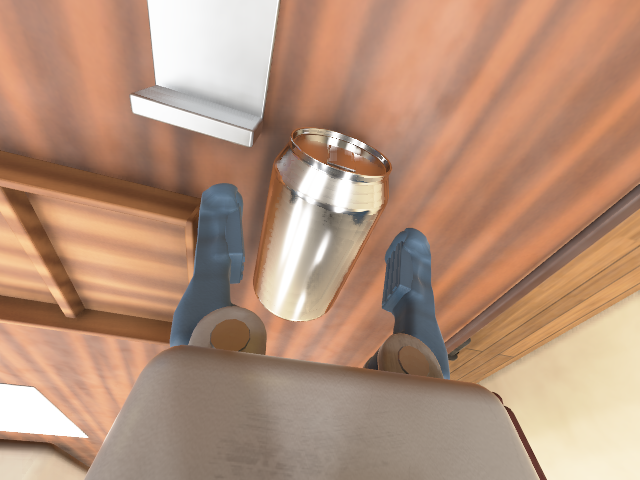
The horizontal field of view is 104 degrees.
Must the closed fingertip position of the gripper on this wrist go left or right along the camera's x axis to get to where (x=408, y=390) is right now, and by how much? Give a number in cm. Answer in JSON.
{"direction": "right", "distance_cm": 1.7}

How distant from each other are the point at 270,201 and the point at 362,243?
0.181 ft

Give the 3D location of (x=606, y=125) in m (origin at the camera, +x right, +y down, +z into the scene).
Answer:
(0.173, -0.069, 0.151)

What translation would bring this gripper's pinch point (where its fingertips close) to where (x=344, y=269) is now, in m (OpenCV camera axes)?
(0.014, 0.025, 0.025)

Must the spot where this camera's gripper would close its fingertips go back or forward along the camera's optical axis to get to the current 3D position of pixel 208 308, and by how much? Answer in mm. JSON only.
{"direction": "back", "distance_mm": 55}

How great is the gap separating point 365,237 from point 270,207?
0.177ft

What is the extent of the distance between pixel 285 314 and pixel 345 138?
0.118 metres

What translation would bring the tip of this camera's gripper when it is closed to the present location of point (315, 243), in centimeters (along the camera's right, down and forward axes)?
(-0.2, 0.9, 0.4)

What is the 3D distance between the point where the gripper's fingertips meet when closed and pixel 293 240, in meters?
0.017

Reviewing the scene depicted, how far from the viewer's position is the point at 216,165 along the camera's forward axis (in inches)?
6.70

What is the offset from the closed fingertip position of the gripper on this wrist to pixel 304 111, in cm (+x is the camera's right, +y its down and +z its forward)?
(-0.9, -6.8, 2.5)

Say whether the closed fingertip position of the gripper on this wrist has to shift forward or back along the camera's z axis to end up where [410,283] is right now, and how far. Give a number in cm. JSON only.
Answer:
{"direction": "back", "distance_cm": 2.7}

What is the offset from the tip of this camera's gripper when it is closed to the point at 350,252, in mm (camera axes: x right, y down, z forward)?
(17, 15, 15)

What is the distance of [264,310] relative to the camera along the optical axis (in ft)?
0.905

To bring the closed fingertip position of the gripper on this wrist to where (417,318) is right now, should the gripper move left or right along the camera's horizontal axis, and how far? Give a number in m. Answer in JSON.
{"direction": "right", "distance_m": 0.033}

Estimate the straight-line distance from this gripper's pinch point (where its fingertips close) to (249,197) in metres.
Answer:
0.085

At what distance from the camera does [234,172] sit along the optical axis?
6.82 inches

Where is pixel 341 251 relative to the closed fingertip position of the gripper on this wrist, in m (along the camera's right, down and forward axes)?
(0.011, 0.014, 0.010)

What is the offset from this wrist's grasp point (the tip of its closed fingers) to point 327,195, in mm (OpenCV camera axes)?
(3, -12, -11)

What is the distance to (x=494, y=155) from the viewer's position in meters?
0.164
